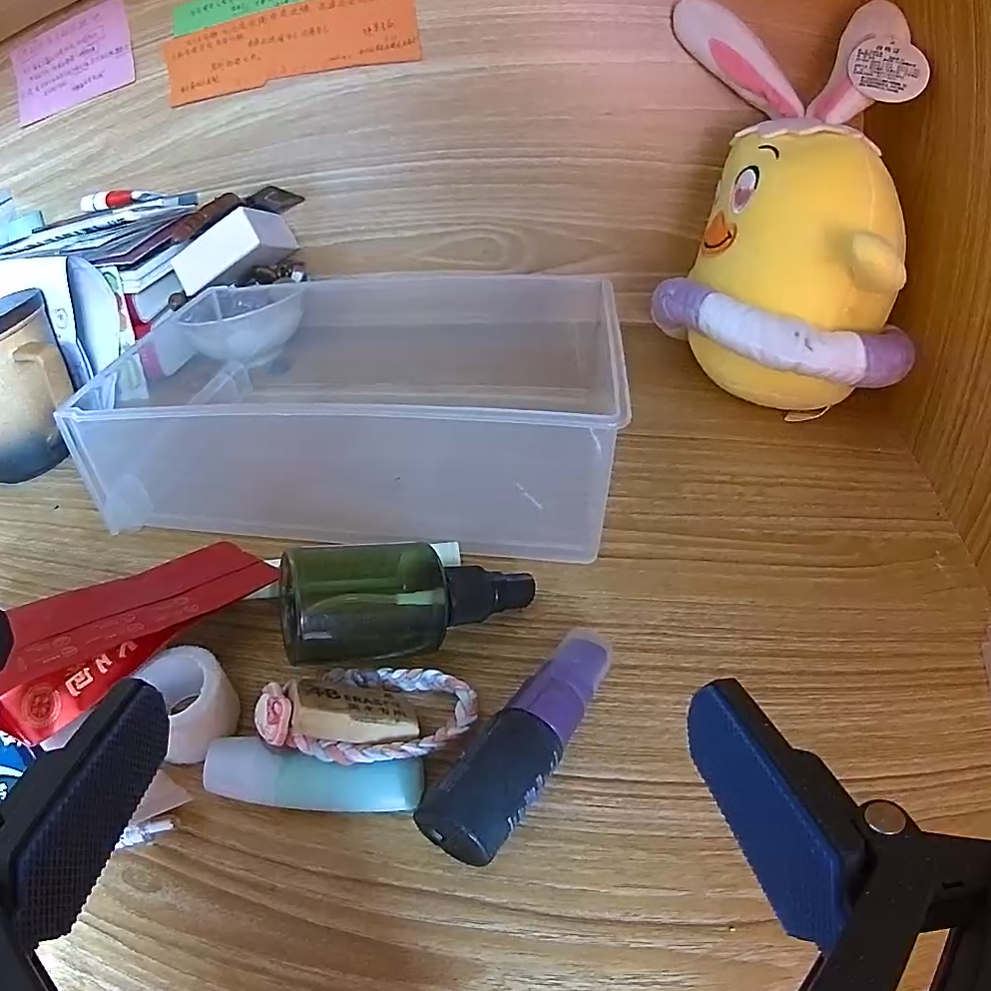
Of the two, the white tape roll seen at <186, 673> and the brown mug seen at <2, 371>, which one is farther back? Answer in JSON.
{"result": "brown mug"}
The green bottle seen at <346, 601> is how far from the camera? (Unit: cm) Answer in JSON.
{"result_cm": 19.9}
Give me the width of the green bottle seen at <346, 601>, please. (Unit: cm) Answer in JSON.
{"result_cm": 3.8}
